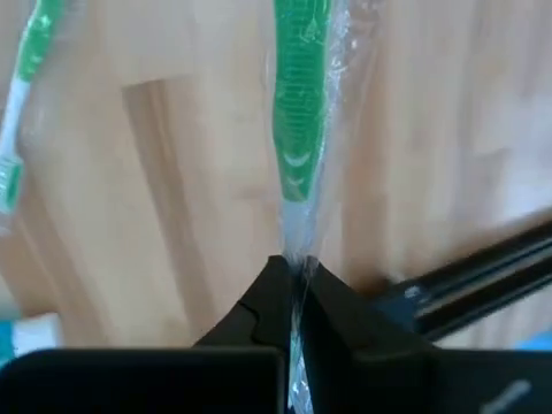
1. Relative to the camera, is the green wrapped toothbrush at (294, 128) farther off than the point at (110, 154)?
Nope.
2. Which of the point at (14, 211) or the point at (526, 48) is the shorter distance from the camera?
The point at (14, 211).
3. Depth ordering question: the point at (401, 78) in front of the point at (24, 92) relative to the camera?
Nope.
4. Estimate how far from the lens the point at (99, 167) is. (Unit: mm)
~199 mm.
